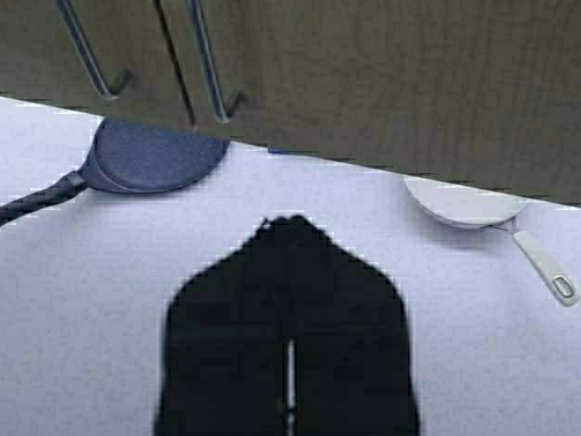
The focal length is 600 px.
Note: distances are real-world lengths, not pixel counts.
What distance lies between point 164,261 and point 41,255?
0.155 m

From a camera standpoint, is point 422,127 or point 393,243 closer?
point 422,127

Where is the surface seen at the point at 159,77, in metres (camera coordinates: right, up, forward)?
(-0.081, 0.087, 0.371)

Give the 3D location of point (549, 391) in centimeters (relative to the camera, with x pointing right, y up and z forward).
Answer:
(26.7, -17.9, 60.8)

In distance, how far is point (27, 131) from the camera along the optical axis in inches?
33.90

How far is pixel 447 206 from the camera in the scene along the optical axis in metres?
0.736

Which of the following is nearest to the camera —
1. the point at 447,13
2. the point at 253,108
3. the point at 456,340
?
the point at 447,13

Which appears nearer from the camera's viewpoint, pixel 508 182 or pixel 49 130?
pixel 508 182

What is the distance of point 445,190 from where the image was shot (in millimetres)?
747

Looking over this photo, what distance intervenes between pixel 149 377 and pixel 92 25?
417 mm

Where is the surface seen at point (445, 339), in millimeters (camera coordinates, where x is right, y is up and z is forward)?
(169, -132, 647)

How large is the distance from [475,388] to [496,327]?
7.5cm

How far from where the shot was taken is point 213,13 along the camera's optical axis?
0.312 metres

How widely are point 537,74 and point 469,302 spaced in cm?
42.9

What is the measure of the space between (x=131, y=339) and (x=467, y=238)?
40.7 cm

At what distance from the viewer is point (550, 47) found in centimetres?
26.7

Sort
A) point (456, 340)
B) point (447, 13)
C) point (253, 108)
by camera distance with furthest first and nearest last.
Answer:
point (456, 340), point (253, 108), point (447, 13)

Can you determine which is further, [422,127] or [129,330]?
[129,330]

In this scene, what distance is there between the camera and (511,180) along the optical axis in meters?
0.354

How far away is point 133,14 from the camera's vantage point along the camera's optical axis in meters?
0.330

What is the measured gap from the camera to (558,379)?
2.014ft

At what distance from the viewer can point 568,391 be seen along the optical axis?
60.7cm

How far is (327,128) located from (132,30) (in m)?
0.127
